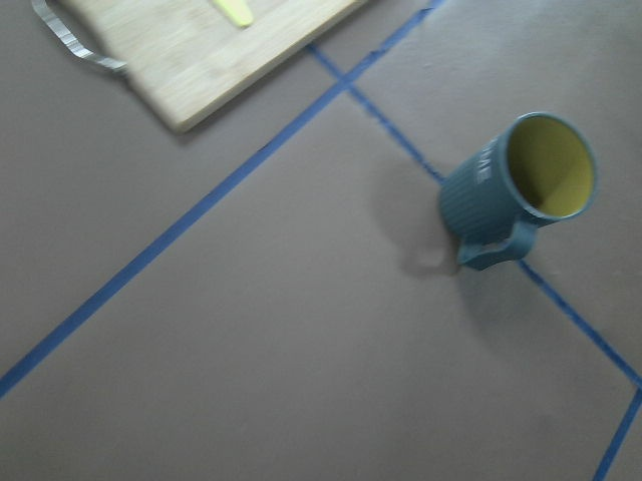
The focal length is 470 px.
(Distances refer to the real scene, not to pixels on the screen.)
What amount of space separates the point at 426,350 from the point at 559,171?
0.590ft

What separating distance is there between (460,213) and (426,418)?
166 mm

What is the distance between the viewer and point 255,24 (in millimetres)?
391

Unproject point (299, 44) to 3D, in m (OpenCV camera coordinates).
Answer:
(-0.019, -0.172, 0.403)

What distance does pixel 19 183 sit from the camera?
1.083 ft

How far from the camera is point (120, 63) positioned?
359 millimetres

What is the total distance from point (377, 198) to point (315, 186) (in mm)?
55

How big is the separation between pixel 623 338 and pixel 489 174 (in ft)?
0.750

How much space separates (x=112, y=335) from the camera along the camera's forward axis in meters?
0.321

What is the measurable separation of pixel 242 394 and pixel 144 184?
17.2 cm

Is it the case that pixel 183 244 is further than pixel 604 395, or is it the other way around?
pixel 604 395

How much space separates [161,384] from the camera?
32.1 cm

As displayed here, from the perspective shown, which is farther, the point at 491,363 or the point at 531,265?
the point at 531,265

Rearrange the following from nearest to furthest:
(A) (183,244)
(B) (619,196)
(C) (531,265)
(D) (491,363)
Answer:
(A) (183,244)
(D) (491,363)
(C) (531,265)
(B) (619,196)

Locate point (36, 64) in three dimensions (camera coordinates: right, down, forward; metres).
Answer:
(-0.217, -0.136, 0.353)

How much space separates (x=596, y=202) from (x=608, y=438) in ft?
0.718

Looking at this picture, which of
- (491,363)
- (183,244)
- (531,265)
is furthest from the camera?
(531,265)

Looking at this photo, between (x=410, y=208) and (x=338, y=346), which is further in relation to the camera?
(x=410, y=208)

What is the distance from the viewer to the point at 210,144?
0.373m

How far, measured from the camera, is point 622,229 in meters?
0.461

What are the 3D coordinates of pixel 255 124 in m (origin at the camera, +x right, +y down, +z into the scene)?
(-0.055, -0.099, 0.388)

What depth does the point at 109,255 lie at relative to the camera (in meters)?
0.334

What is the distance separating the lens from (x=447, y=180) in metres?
0.408
